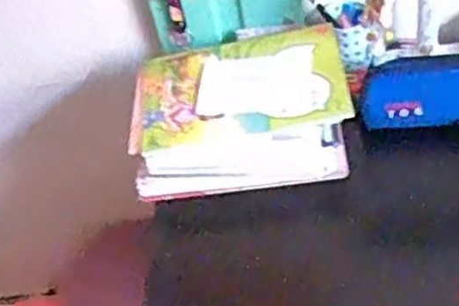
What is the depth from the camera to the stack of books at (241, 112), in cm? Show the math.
Edges: (128, 135), (354, 107)
True size parallel to the image plane ≈ 34.7 cm
Size in the image = √((354 - 128)² + (135 - 107)²) = 228 px
Focal length ≈ 670 px
Depth = focal length · true size / size in the image = 670 · 34.7 / 228 = 102.0 cm
